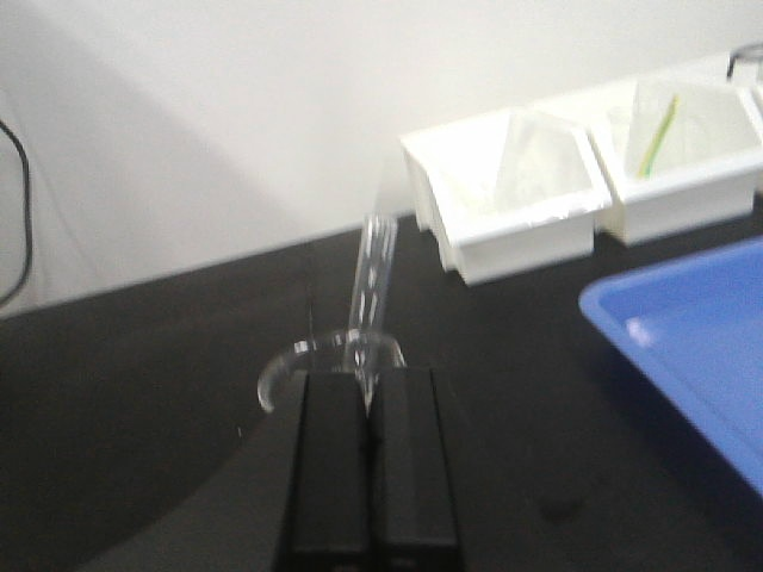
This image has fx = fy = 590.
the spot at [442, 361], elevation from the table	0 centimetres.
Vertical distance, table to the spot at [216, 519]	22 centimetres.
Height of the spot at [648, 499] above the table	0 centimetres.
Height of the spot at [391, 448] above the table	21 centimetres.
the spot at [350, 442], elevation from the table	21 centimetres.
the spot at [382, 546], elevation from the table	21 centimetres.
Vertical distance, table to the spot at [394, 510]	21 centimetres.
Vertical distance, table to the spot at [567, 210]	6 centimetres.
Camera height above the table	27 centimetres.
